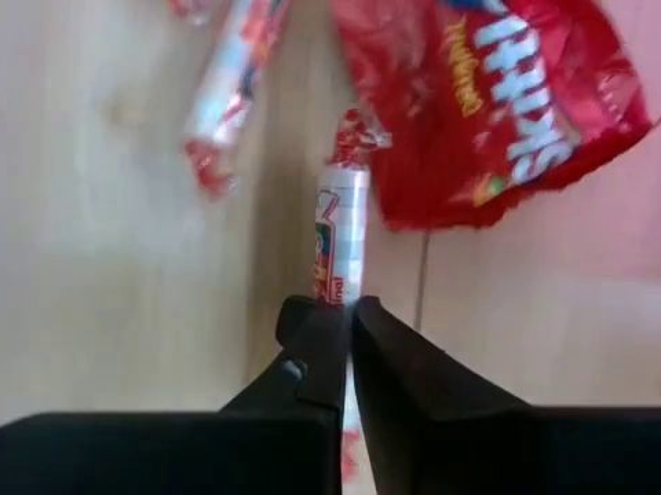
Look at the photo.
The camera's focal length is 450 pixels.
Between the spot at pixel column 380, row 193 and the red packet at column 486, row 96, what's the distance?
3.2 cm
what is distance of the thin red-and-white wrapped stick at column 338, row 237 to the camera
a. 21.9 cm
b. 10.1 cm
b
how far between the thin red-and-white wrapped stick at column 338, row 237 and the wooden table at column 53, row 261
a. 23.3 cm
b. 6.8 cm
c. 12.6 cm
b
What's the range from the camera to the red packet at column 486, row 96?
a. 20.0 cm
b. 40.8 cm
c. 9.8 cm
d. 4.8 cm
c
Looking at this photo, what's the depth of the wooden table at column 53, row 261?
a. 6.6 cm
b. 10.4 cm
b
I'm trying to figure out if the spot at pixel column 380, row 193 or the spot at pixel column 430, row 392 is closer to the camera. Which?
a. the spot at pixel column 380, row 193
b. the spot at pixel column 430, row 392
b
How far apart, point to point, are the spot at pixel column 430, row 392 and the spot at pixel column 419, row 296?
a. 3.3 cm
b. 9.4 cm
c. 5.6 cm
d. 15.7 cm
c
